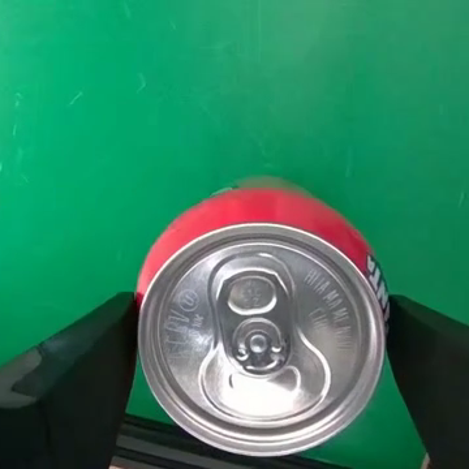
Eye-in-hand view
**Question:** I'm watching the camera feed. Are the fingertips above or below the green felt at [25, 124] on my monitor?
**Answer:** In the photo, the fingertips are below the green felt at [25, 124].

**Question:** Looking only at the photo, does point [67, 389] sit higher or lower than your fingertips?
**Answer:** Point [67, 389] is lower in the photo.

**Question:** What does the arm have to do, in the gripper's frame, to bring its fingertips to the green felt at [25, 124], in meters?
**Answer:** Travel 0.11 m left, 0.04 m up and 0.12 m forward.

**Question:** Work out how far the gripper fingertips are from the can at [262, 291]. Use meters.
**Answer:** approx 0.02 m

